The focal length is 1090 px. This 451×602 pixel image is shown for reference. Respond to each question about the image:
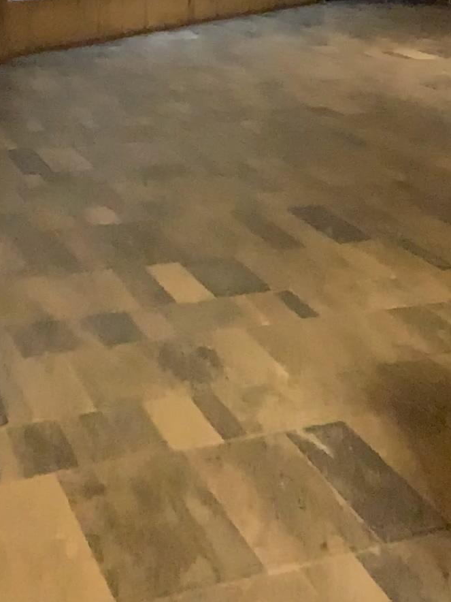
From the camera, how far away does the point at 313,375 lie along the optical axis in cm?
360

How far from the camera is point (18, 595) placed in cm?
249

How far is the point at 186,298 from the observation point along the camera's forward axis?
4.22 m

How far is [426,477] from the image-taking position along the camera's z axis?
2.99 meters

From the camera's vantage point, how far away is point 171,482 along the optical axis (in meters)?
2.94

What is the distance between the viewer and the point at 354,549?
8.79 ft

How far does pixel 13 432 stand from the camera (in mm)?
3171

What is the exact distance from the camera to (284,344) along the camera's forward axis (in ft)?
12.6
